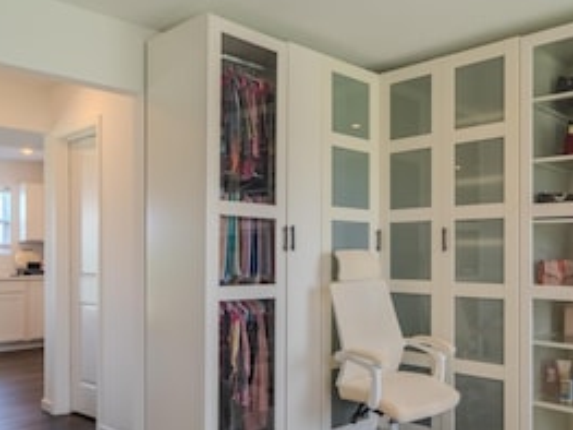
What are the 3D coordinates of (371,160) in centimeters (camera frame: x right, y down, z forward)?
(59, -36, 375)

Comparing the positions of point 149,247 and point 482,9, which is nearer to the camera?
point 482,9

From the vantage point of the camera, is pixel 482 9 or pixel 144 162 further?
pixel 144 162

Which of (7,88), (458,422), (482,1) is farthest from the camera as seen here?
(7,88)

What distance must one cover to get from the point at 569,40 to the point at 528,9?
28cm

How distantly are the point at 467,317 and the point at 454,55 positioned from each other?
1569mm

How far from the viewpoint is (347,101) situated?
3.66 meters

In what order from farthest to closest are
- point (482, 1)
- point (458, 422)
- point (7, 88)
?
point (7, 88)
point (458, 422)
point (482, 1)

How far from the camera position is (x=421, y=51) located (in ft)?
11.6

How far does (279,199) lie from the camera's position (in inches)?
129

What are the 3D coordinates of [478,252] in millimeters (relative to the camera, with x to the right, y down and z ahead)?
(1146, 220, 3191)

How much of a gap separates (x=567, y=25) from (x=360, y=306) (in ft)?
6.30

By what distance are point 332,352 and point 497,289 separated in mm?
1095

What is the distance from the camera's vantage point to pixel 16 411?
4663 mm

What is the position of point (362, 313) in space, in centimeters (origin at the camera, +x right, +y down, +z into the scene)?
(48, 58, 331)

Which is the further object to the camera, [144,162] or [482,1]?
[144,162]

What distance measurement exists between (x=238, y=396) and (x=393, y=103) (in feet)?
6.75

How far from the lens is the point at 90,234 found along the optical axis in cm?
443

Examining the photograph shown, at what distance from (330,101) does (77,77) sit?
135 centimetres

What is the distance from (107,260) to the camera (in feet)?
13.1

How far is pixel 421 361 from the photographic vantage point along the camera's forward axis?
11.6ft

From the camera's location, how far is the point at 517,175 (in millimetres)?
2941

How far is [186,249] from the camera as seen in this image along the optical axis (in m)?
3.08
